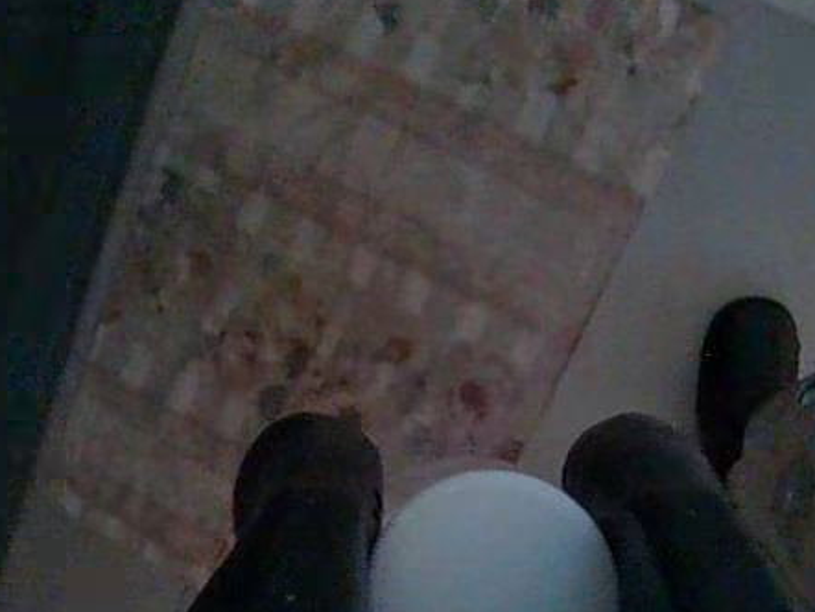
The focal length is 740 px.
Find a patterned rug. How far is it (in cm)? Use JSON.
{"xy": [402, 172], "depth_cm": 61.4}
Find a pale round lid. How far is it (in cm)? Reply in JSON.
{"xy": [491, 572], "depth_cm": 7.7}
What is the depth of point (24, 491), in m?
0.746
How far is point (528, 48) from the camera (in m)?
0.577
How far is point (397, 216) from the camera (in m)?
0.623
